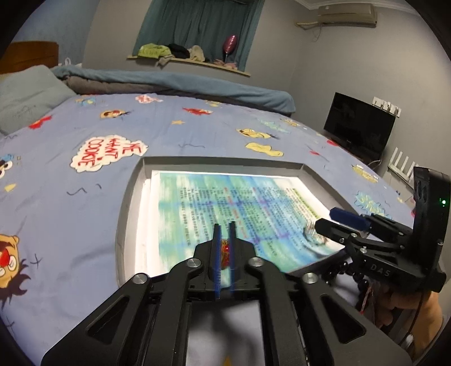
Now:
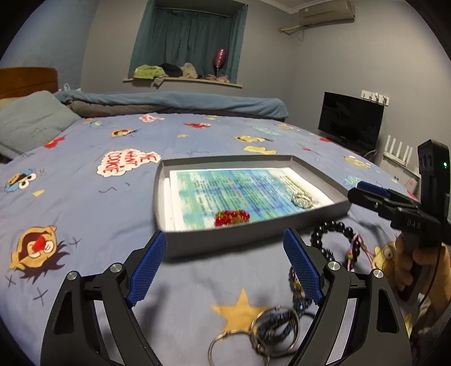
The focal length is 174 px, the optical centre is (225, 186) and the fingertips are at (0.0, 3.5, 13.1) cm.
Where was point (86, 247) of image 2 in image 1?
[47, 271]
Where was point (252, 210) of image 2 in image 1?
[250, 239]
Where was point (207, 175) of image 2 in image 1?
[198, 181]
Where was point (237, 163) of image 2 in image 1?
[237, 167]
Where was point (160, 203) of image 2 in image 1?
[130, 220]
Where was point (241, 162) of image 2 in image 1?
[242, 166]
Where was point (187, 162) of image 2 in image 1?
[174, 161]
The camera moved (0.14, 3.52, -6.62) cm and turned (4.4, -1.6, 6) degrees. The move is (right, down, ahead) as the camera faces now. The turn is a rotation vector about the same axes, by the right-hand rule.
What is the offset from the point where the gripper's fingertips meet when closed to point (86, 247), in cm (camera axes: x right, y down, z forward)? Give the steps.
Same point in image 1: (47, 271)
Lens distortion: too large to triangulate
Estimated depth ≈ 14.3 cm
Right of the camera ≈ -16.0 cm
Down from the camera ≈ 7.1 cm
From the fingertips = (right, down, depth) - fingertips = (-16.0, 7.1, 14.3) - (0.0, 3.5, 13.1) = (-16.0, 3.6, 1.2) cm
Between the fingers? no
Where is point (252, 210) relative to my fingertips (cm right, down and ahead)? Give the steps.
Same point in image 1: (250, 239)
Lens distortion: small
Without the rotation = (250, 239) rotated by (-4.4, 1.6, -6) degrees = (262, 251)
Parallax in y = 251 - 210 = 41 px
Pixels from centre = 251 - 186 = 65 px
Depth = (focal length * move down - pixels from centre * move ahead) / parallax = (174 * 3.52 - 65 * (-6.62)) / 41 = (612.48 - (-430.3)) / 41 = 1042.78 / 41 = 25.4 cm
Right of the camera = (x - centre x) * depth / focal length = (252 - 225) * 25.4 / 174 = 3.9 cm
Down from the camera = (y - centre y) * depth / focal length = (210 - 186) * 25.4 / 174 = 3.5 cm
From the fingertips = (right, down, depth) - fingertips = (3.9, 3.5, 25.4) - (0.0, 3.5, 13.1) = (3.9, 0.0, 12.3) cm
Between the fingers? no
